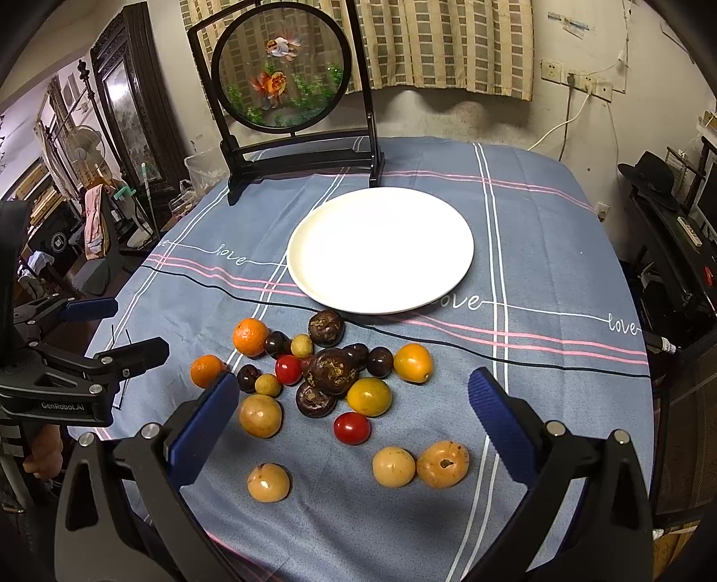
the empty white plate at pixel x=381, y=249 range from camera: 39.5 centimeters
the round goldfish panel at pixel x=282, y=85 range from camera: 41.9 centimeters
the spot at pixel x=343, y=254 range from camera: 40.2 centimeters
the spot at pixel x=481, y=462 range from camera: 20.0 centimeters
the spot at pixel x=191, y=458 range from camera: 6.4 centimeters
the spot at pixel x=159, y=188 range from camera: 135.4 centimeters
